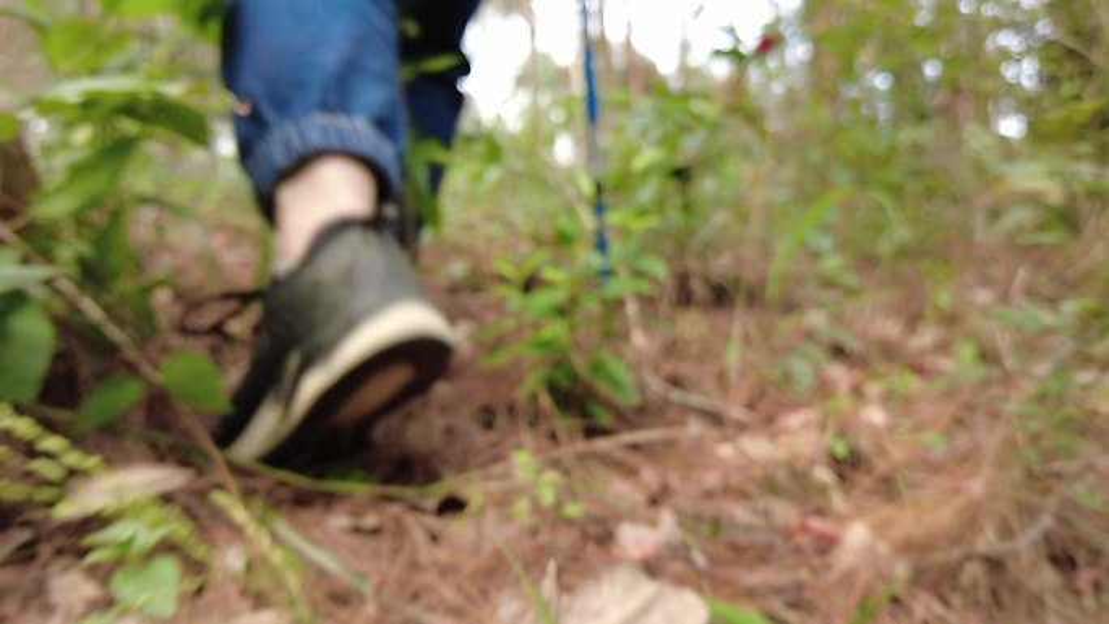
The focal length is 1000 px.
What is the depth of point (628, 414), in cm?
104.0
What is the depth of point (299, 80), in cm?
84.0
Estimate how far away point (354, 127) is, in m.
0.843
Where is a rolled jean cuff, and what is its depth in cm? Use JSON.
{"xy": [320, 143], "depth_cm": 82.7}
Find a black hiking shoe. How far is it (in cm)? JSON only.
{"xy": [336, 352], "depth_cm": 76.3}
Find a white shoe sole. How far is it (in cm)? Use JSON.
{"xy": [336, 370], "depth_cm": 76.3}
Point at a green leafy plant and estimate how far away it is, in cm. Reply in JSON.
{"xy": [540, 490], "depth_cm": 81.3}
